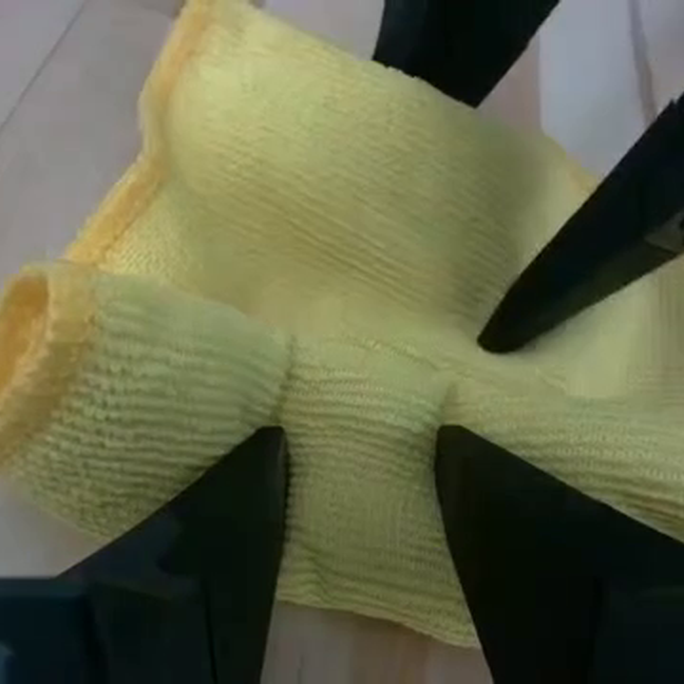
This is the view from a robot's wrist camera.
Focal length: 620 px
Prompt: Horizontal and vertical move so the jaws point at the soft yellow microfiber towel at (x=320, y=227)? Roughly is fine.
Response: left 1 centimeter; up 4 centimeters

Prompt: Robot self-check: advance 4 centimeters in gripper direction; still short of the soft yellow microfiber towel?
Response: no

